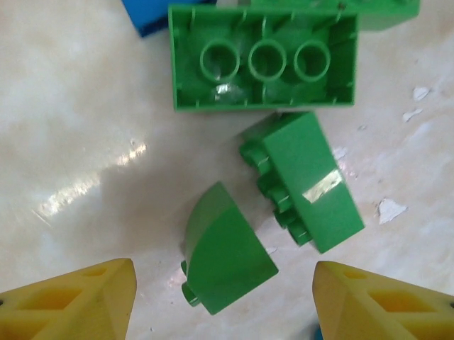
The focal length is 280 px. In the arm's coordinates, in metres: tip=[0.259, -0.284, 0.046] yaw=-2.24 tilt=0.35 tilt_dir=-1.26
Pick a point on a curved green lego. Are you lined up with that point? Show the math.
Curved green lego: pixel (227, 258)
Going straight down, the gripper lands at: (223, 269)
Offset right in the image ≈ 0.002 m
Offset up in the image ≈ 0.004 m
Image right, in the arm's axes = (cos(yaw), sin(yaw)) = (cos(-2.24), sin(-2.24)) = (-0.620, -0.784)
Image up, in the arm's axes = (-sin(yaw), cos(yaw)) = (0.784, -0.620)
Move = offset right * image right + offset up * image up = 0.002 * (-0.620, -0.784) + 0.004 * (0.784, -0.620) = (0.002, -0.004) m
New position = tip + move = (0.259, -0.284) + (0.002, -0.004) = (0.261, -0.288) m
Distance to move = sqrt(0.002^2 + (-0.004)^2) = 0.004 m
Lined up (within 0.02 m)? 0.004 < 0.02, so yes
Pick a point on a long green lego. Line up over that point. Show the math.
Long green lego: pixel (262, 64)
Going straight down, the gripper lands at: (223, 269)
Offset right in the image ≈ 0.019 m
Offset up in the image ≈ 0.073 m
Image right, in the arm's axes = (cos(yaw), sin(yaw)) = (cos(-2.24), sin(-2.24)) = (-0.620, -0.784)
Image up, in the arm's axes = (-sin(yaw), cos(yaw)) = (0.784, -0.620)
Move = offset right * image right + offset up * image up = 0.019 * (-0.620, -0.784) + 0.073 * (0.784, -0.620) = (0.045, -0.060) m
New position = tip + move = (0.259, -0.284) + (0.045, -0.060) = (0.304, -0.344) m
Distance to move = sqrt(0.045^2 + (-0.060)^2) = 0.075 m
Lined up before the move (within 0.02 m)? 0.075 >= 0.02, so no
